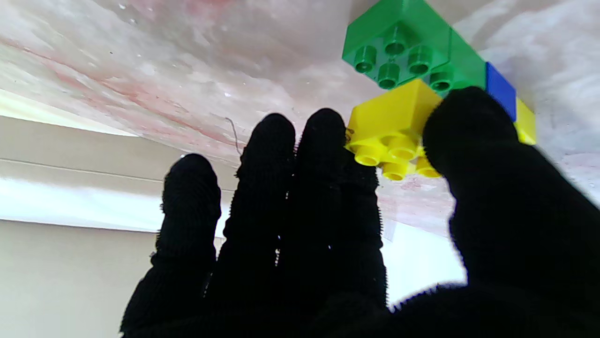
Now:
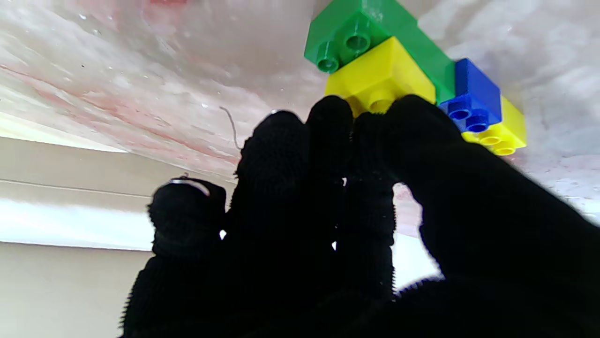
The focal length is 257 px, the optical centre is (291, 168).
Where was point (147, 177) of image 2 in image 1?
[156, 161]
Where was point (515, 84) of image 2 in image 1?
[531, 87]
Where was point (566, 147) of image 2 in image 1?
[569, 145]
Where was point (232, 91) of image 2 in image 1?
[258, 82]
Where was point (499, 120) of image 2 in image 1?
[514, 119]
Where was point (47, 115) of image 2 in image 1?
[61, 98]
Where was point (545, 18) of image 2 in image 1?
[566, 30]
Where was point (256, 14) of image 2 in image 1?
[297, 13]
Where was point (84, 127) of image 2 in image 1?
[97, 111]
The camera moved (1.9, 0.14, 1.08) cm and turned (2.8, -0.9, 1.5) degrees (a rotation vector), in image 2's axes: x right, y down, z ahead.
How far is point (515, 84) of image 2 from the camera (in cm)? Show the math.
In image 1: (531, 87)
Lens distortion: small
With the camera's turn undone = (531, 87) rotated by (-2.8, 0.9, -1.5) degrees = (533, 93)
Shift in x = 533 - 515 = 18 px
Pixels from centre = 533 - 291 = 242 px
Depth = (focal length * move right - pixels from centre * move ahead) / shift = (257 * 1.9 - 242 * 1.08) / 18 = (488.3 - 261.36) / 18 = 226.94 / 18 = 12.6 cm
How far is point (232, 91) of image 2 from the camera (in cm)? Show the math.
In image 1: (258, 82)
Lens distortion: small
With the camera's turn undone = (258, 82) rotated by (-2.8, 0.9, -1.5) degrees = (261, 97)
Shift in x = 261 - 232 = 29 px
Pixels from centre = 261 - 291 = -30 px
Depth = (focal length * move right - pixels from centre * move ahead) / shift = (257 * 1.9 - (-30) * 1.08) / 29 = (488.3 - (-32.4)) / 29 = 520.7 / 29 = 18.0 cm
